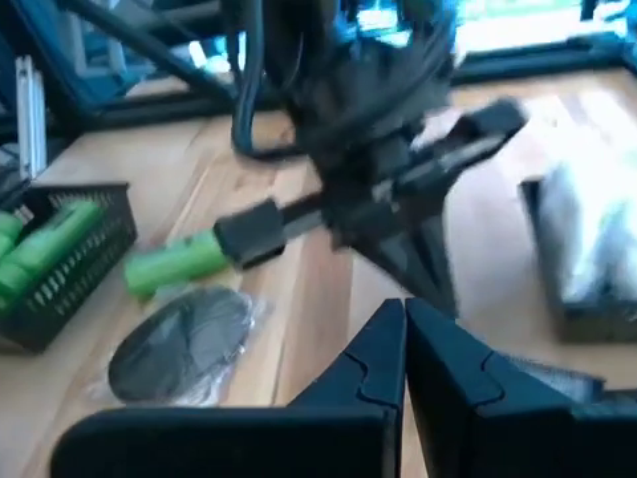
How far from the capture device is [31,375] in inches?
12.65

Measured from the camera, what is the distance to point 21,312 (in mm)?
313

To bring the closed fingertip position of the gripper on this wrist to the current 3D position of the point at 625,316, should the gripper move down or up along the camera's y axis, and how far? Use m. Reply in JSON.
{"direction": "down", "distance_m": 0.022}

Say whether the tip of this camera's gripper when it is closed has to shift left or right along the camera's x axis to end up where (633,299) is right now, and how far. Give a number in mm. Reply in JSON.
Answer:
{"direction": "right", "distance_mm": 133}

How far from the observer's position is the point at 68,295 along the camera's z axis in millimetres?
347

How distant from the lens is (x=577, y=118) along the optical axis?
42.7 centimetres

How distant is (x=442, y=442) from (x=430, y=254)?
0.16 metres

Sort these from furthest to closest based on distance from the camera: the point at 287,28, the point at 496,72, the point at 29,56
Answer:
the point at 29,56, the point at 496,72, the point at 287,28

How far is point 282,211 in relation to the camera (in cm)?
23.0

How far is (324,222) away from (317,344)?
94mm

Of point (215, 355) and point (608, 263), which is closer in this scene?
point (608, 263)

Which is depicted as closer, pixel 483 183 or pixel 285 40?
pixel 285 40

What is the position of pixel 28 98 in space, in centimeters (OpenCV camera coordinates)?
(-35.9, -17.5, 57.9)

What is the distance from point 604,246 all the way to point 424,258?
0.10m

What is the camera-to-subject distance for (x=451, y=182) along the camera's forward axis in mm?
226

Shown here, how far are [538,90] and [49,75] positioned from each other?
614mm

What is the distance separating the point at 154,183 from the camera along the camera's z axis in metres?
0.50

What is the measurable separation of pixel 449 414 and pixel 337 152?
0.16 metres

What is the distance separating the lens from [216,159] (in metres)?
0.51

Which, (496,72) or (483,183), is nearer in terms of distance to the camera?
(483,183)

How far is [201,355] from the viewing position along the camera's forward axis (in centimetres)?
29.2

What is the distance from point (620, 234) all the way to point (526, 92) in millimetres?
328

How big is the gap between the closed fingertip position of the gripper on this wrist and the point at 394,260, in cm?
11.9

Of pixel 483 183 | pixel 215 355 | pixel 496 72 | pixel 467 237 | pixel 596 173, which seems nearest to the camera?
pixel 596 173

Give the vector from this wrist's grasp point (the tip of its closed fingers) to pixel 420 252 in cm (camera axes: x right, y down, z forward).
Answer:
(3.2, -1.1, 12.2)

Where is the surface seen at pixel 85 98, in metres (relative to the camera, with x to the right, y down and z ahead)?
(-0.318, -0.193, 0.632)

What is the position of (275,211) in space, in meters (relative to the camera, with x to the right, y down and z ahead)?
(-0.020, -0.013, 0.214)
